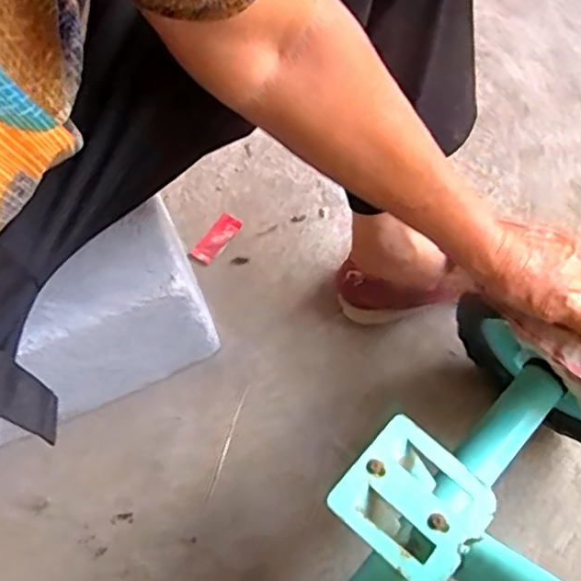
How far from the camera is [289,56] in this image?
326 millimetres

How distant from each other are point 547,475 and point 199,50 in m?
0.506

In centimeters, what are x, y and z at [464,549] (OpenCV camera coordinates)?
(11.8, 17.4, 41.2)

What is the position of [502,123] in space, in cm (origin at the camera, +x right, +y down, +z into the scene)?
(26.4, -20.8, 75.5)

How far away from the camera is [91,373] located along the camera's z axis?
0.560 meters

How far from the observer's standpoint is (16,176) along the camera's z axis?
26.2 centimetres

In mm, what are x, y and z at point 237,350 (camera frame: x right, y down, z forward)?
(-56, 64, 657)

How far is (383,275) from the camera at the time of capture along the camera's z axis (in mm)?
606

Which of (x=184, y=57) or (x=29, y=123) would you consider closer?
(x=29, y=123)

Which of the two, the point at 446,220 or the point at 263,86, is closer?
the point at 263,86

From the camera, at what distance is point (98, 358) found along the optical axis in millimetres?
539

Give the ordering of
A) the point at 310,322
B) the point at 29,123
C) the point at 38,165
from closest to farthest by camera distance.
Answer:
the point at 29,123, the point at 38,165, the point at 310,322

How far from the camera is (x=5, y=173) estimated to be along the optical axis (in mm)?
252

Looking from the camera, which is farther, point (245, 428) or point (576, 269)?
point (245, 428)

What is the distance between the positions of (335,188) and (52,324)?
36.9 centimetres

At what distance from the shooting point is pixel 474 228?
402mm

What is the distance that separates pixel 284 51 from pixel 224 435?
40.4 centimetres

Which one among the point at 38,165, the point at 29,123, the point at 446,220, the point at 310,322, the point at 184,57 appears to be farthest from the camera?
the point at 310,322

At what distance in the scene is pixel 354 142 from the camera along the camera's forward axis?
0.356m

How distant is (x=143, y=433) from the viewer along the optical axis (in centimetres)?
62.7

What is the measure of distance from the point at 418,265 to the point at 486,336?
9.2cm

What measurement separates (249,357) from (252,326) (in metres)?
0.035

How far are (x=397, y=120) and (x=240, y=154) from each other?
0.423 m
